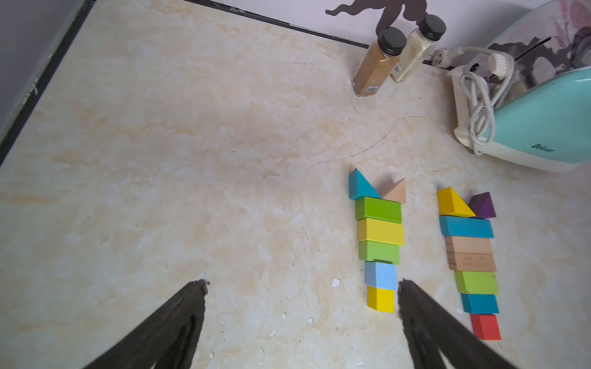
- what depth is the yellow cube at [380, 299] at
(A) 48.4 centimeters
(B) 26.9 centimeters
- B
- The purple wedge at [482, 206] and the light blue cube at [380, 274]: which of them is farther from the lens?
(A) the purple wedge
(B) the light blue cube
- A
- Length of the straight line joining the bare-wood wedge at [396, 191] and the yellow cube at [380, 299]?
(A) 14.5 centimeters
(B) 23.0 centimeters
- A
- Which of the yellow wedge at [451, 203] and the yellow brick at [380, 231] is at the greater distance from the camera?
(A) the yellow brick
(B) the yellow wedge
- B
